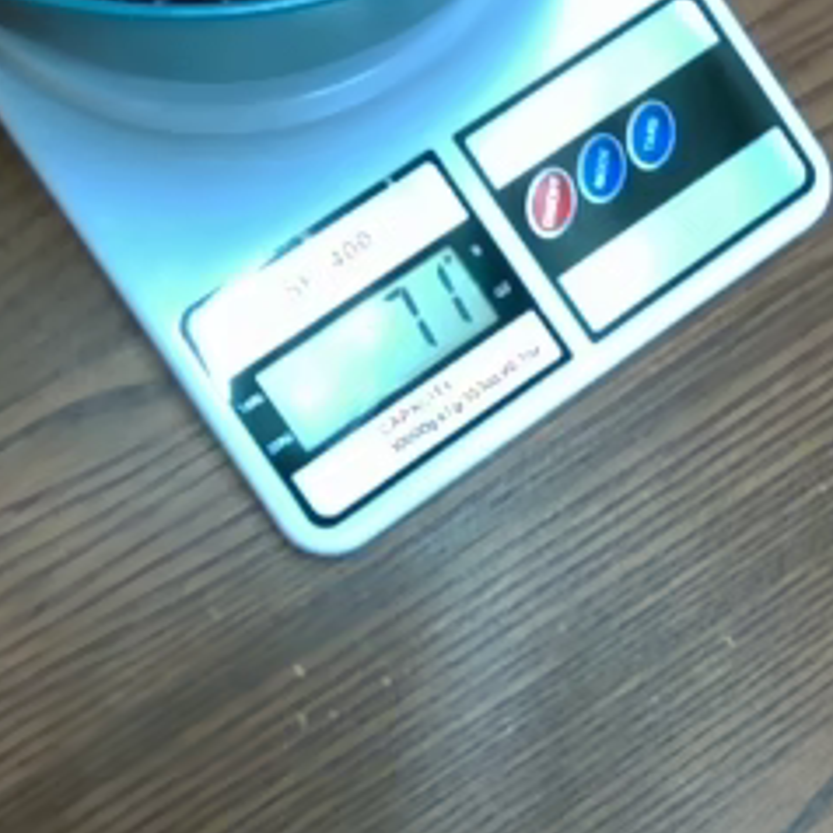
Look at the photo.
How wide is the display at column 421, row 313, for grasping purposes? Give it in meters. around 0.019 meters
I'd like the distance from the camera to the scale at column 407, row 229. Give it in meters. around 0.249 meters
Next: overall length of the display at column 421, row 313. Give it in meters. around 0.051 meters
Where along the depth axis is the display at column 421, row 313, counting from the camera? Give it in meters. around 0.248 meters
